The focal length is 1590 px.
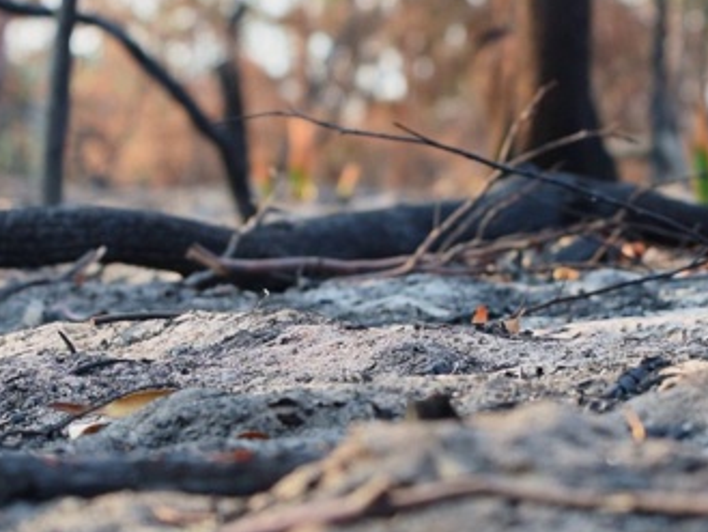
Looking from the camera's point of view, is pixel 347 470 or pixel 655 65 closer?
pixel 347 470

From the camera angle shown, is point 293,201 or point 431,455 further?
point 293,201

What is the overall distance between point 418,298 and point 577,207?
1602mm

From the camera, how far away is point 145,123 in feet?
75.5

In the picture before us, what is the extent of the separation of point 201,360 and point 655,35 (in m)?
10.2

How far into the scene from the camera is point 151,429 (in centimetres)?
264

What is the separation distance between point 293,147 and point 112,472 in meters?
7.61

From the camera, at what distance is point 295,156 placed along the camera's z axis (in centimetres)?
952

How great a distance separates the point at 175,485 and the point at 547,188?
367cm

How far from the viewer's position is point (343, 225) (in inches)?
196

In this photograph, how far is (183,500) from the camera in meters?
2.01

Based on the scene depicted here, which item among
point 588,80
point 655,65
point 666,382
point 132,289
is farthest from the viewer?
point 655,65

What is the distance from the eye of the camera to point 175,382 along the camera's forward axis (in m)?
3.09

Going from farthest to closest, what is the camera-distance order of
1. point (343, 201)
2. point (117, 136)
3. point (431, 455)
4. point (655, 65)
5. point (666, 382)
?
point (117, 136)
point (655, 65)
point (343, 201)
point (666, 382)
point (431, 455)

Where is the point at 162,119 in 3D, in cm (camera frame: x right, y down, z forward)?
(-278, -212, 2304)

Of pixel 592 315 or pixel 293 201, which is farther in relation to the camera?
pixel 293 201

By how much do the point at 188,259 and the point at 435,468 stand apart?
3.06m

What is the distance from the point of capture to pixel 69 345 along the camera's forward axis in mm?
3444

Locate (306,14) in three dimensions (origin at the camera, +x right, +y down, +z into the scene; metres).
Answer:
(-0.71, -3.77, 23.76)

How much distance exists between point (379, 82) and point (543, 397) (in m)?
22.2

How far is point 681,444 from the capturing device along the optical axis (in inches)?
84.0

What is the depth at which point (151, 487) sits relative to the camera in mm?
2012

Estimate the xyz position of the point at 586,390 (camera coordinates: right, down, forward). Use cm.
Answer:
(39, 21, 269)
